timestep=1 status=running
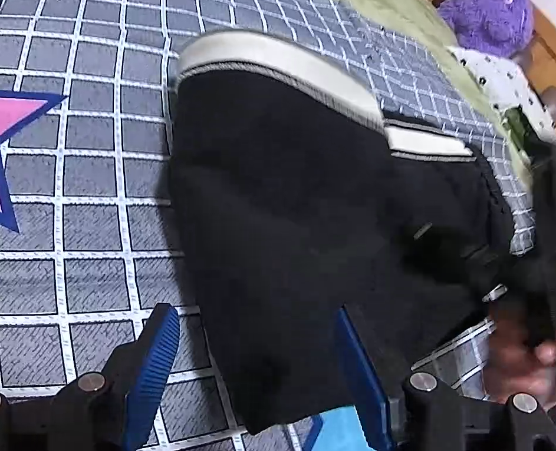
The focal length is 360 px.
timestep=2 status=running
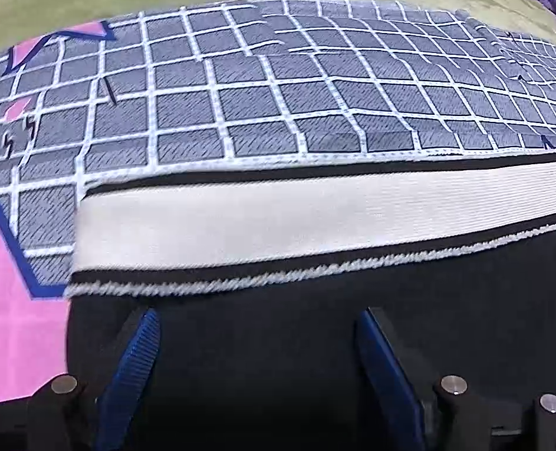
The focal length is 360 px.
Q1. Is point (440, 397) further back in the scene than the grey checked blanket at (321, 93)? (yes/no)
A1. No.

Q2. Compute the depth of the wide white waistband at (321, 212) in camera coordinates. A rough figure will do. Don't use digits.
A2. One hundred twenty millimetres.

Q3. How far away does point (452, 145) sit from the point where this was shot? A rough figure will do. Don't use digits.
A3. Two hundred forty-three millimetres.

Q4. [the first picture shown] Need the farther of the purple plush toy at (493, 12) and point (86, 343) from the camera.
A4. The purple plush toy at (493, 12).

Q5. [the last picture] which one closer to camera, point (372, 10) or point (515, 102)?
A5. Point (515, 102).

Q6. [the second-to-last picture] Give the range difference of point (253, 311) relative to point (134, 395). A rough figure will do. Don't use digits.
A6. One hundred thirteen millimetres.

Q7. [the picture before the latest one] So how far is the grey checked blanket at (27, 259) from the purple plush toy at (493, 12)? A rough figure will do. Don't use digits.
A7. One thousand four hundred ninety-five millimetres.

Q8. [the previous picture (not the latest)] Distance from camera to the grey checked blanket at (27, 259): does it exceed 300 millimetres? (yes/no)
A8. No.

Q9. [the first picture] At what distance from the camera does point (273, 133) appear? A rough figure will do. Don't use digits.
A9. Two hundred forty-one millimetres.

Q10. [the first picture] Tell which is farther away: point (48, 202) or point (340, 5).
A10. Point (340, 5).

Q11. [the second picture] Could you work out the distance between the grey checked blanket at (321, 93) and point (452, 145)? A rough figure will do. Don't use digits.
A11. One hundred four millimetres.

